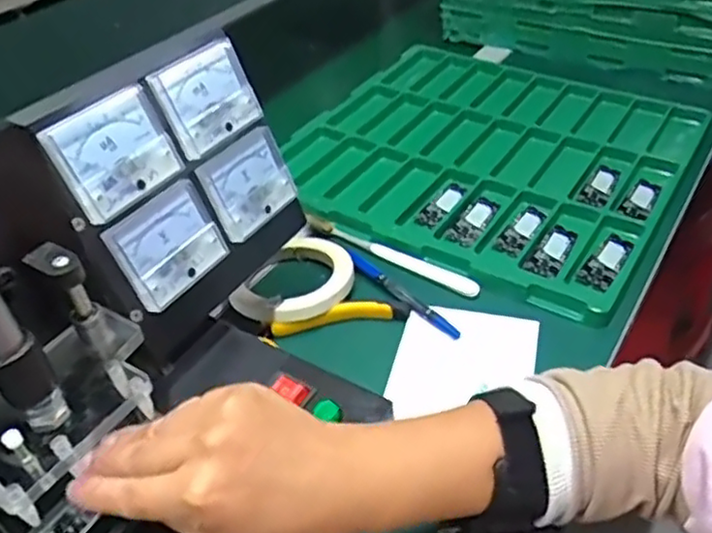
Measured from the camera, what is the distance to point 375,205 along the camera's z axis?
2.583ft

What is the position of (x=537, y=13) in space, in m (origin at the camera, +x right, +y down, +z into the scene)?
(0.262, -0.367, 0.932)

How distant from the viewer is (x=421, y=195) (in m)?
0.75

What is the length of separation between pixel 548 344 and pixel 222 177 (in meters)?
0.30

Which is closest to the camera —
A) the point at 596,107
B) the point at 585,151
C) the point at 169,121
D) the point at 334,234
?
the point at 169,121

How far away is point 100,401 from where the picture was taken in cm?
31.1

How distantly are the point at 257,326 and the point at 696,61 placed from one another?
68.2 cm

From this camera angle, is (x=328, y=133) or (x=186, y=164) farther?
(x=328, y=133)

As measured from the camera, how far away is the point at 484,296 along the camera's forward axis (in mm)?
570

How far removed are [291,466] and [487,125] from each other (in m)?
0.58

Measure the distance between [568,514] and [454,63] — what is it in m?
0.71

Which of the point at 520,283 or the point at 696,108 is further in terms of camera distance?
the point at 696,108

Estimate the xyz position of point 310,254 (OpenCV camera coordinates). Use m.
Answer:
(-0.041, -0.011, 0.610)

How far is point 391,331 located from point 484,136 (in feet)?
1.12

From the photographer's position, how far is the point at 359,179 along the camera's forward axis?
787mm

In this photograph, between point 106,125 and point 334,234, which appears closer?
point 106,125

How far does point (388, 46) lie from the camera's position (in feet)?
5.44

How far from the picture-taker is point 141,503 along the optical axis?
0.29 m

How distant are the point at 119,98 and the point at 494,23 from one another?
29.17 inches

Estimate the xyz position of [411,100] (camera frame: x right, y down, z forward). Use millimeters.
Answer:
(70, -211, 828)

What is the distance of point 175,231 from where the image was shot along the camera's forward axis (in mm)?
416

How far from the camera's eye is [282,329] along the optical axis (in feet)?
1.76

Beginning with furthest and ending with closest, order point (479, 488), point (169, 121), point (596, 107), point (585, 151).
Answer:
1. point (596, 107)
2. point (585, 151)
3. point (169, 121)
4. point (479, 488)
